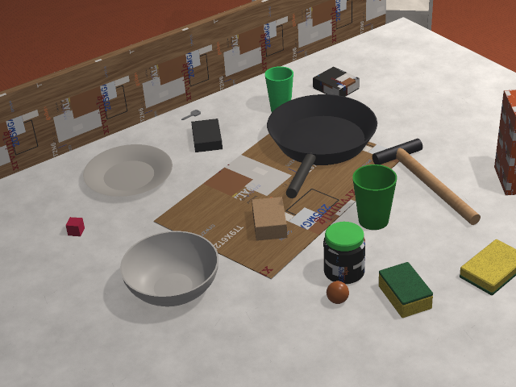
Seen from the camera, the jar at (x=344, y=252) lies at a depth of 5 feet.
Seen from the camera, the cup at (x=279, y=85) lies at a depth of 7 feet.
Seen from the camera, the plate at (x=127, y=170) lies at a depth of 6 feet.
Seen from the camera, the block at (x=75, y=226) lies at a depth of 6 feet.
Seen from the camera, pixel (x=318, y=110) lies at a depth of 7 feet.
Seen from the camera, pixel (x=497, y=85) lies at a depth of 7 feet.
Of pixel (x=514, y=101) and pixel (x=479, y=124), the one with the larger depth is pixel (x=479, y=124).
